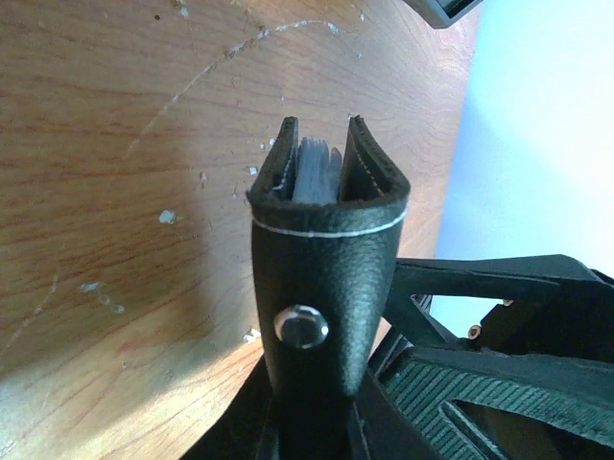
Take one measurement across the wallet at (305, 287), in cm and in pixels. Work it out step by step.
Physical span ≈ 1.9 cm
Edges: (255, 288), (389, 286)
Apparent span = √((389 − 255)² + (288 − 286)²) = 134 px
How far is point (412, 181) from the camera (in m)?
0.365
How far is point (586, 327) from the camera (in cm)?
12.8
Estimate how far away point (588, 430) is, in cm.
8.3
